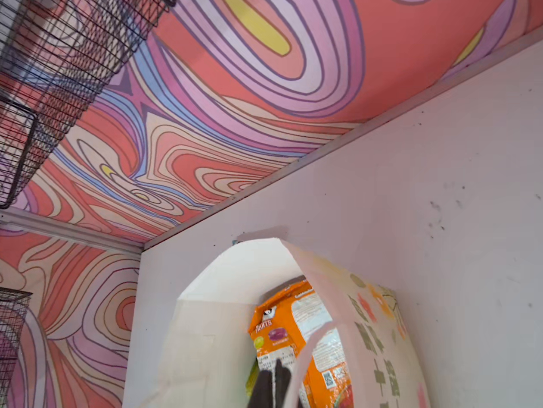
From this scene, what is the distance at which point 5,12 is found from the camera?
31.7 cm

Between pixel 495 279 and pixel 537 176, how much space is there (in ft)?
0.389

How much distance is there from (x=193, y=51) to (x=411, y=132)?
33.8 centimetres

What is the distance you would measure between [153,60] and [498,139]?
472 mm

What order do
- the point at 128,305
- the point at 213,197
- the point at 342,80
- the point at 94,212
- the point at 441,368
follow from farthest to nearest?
the point at 128,305
the point at 94,212
the point at 213,197
the point at 342,80
the point at 441,368

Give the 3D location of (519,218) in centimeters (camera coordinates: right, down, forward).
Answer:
(28.0, 1.7, 32.8)

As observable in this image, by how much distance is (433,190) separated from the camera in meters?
0.398

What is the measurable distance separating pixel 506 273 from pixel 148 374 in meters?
0.740

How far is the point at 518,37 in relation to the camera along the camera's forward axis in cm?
40.5

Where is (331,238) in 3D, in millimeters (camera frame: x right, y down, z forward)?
(98, 54, 477)

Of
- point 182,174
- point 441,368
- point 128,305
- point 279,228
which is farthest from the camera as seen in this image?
point 128,305

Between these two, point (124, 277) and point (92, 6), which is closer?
point (92, 6)

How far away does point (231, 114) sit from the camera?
512 mm

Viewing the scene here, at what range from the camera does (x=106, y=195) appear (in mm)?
702

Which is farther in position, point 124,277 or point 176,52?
point 124,277

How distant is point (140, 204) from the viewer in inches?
29.17

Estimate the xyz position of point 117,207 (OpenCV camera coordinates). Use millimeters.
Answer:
(-400, 10, 748)

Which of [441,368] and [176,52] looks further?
[176,52]

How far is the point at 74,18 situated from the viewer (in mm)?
369

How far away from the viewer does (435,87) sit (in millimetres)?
459

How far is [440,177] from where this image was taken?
39.8 centimetres

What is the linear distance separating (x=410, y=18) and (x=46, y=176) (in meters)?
0.738

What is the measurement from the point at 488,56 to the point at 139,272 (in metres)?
0.928
